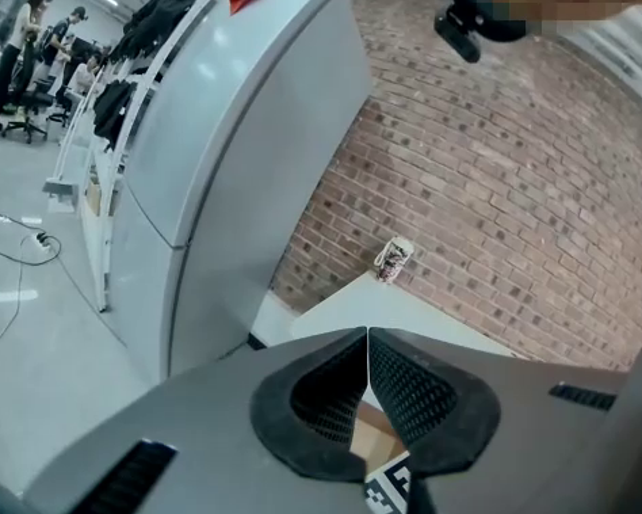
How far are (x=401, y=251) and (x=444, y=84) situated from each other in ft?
2.619

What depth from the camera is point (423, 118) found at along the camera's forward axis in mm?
681

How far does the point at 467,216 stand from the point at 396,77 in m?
0.737

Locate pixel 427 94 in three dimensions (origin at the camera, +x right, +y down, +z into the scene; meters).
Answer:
(0.446, -0.723, 0.653)

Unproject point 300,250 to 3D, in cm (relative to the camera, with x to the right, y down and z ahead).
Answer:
(-10.1, -3.1, 98.9)

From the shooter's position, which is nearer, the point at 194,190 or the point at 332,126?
the point at 194,190

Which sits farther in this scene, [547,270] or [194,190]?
[547,270]

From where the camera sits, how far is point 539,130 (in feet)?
1.502

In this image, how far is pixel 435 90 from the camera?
2.081 feet

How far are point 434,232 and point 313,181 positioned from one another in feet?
1.759

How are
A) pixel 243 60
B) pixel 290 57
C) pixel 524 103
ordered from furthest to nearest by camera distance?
pixel 524 103 → pixel 290 57 → pixel 243 60

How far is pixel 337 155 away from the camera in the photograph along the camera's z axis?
86.2 cm

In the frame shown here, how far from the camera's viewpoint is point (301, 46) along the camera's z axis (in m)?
0.355

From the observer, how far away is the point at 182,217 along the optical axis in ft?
1.407

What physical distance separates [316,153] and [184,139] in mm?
440

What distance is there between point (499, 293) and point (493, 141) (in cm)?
64.5

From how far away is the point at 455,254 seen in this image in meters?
0.700

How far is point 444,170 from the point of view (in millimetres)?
676

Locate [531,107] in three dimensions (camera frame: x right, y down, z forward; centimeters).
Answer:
(90.1, -64.6, 45.1)

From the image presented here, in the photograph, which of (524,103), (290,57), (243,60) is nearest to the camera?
(243,60)

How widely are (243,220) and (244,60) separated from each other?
0.422 metres

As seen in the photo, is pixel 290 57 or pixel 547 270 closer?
pixel 290 57

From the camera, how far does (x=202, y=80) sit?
378 mm
